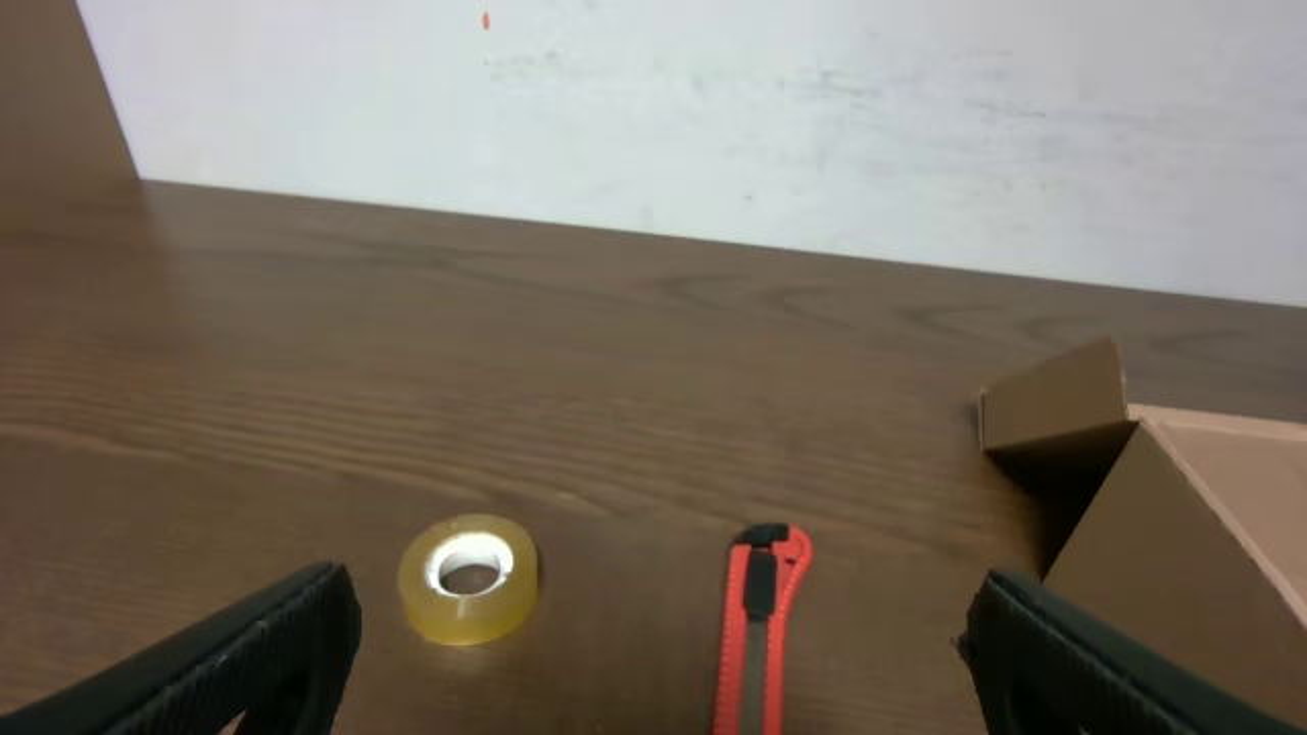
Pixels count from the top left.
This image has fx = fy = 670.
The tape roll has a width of 5.5 cm.
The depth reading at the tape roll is 26.0 cm.
